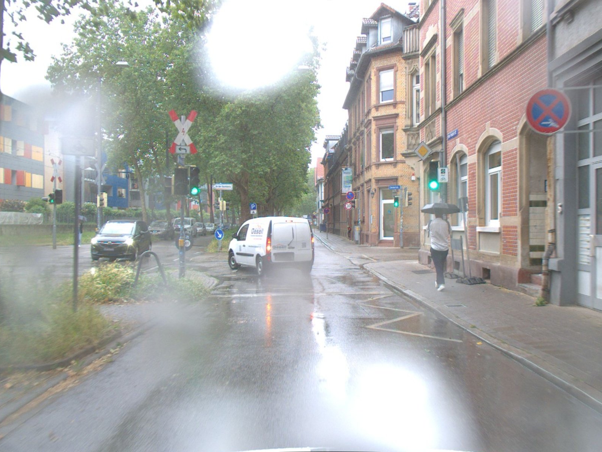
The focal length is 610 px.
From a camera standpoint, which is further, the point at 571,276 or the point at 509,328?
the point at 571,276

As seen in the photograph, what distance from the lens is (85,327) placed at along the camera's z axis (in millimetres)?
7470

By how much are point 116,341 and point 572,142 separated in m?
7.76

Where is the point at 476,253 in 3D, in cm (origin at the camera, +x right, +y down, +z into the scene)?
(451, 67, 1540)

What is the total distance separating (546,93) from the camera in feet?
26.6

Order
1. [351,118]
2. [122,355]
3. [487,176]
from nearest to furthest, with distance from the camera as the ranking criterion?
[122,355] → [487,176] → [351,118]

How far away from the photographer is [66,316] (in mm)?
7646

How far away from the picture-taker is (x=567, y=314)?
8.71 meters

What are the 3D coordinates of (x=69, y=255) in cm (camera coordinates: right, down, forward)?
(-301, 37, 807)

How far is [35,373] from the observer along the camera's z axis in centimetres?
602

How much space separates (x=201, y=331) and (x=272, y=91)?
3441cm

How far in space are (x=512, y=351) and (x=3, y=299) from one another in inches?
238

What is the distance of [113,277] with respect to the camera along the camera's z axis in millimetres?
12811

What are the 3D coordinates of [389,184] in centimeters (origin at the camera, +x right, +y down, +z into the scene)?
(528, -239, 3619)

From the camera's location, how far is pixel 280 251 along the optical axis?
18.8 m

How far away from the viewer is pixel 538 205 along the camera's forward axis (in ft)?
39.9

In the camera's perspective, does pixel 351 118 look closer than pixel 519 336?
No

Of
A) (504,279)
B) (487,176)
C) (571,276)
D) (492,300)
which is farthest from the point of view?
(487,176)

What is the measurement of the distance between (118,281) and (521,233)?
8.27 meters

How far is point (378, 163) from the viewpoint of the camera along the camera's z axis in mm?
36721

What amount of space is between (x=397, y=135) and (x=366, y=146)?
15.5 ft

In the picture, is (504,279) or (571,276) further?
(504,279)

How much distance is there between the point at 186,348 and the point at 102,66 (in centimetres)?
369
